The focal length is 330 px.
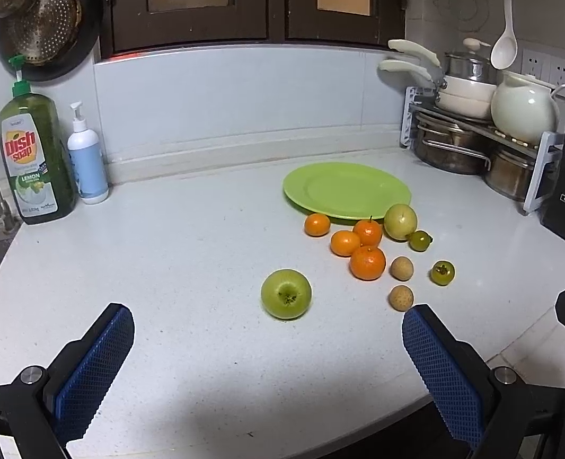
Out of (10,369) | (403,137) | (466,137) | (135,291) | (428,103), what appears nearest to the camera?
(10,369)

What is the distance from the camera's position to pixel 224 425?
219 millimetres

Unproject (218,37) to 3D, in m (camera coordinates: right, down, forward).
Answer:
(-0.134, -0.408, 0.598)

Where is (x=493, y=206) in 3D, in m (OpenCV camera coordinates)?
(0.418, -0.040, 0.546)

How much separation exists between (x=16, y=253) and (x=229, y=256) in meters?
0.349

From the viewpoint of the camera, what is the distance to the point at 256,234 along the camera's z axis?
45.3 centimetres

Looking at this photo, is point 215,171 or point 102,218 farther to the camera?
point 215,171

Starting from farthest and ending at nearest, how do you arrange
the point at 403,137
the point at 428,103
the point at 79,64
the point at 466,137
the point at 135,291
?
the point at 403,137, the point at 428,103, the point at 466,137, the point at 79,64, the point at 135,291

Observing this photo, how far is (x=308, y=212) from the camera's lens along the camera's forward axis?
1.671ft

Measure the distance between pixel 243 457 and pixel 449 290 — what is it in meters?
0.293

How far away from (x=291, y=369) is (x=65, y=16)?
617 mm

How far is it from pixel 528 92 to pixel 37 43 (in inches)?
34.94

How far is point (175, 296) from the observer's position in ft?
1.129

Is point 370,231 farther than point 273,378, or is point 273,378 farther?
point 370,231

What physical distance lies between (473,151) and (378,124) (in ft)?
0.855

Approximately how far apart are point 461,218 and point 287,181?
0.315m

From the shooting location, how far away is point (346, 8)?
0.667 m

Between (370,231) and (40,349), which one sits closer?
(40,349)

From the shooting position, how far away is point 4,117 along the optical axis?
1.153ft

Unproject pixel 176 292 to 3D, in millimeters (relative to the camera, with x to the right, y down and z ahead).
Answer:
(-119, 72, 349)

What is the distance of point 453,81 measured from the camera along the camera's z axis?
61.0 cm

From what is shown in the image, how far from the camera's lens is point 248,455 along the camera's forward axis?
19.9 cm

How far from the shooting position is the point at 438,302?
337 millimetres
